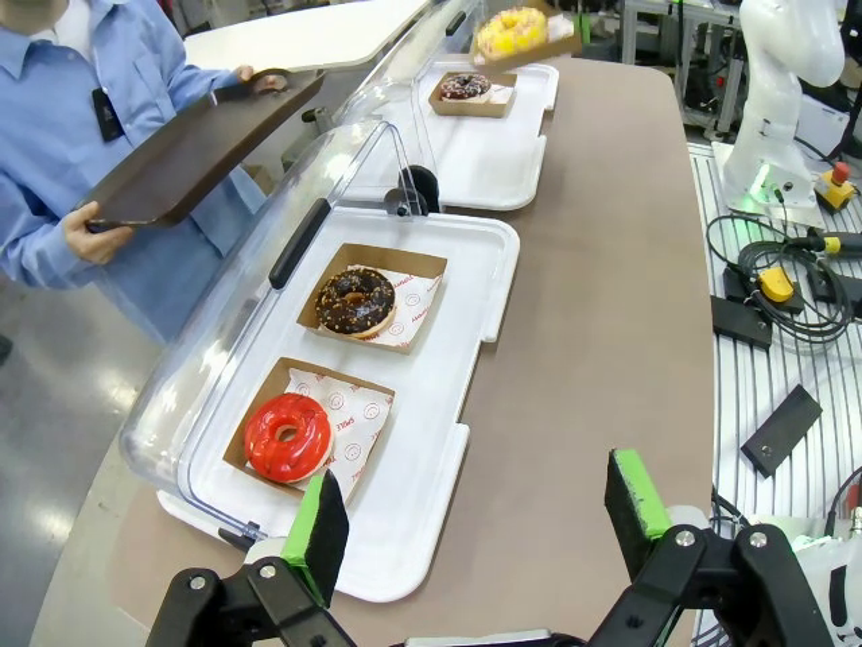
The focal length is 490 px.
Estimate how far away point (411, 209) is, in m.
0.619
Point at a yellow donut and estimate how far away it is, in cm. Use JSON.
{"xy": [516, 30], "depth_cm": 49.0}
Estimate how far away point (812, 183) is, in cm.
73.4
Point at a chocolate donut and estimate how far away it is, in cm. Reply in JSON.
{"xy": [354, 303], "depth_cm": 54.7}
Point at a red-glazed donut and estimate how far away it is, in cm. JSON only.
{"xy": [286, 461], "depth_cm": 43.8}
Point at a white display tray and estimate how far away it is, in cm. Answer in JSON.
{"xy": [396, 508], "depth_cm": 43.0}
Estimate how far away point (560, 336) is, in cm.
52.4
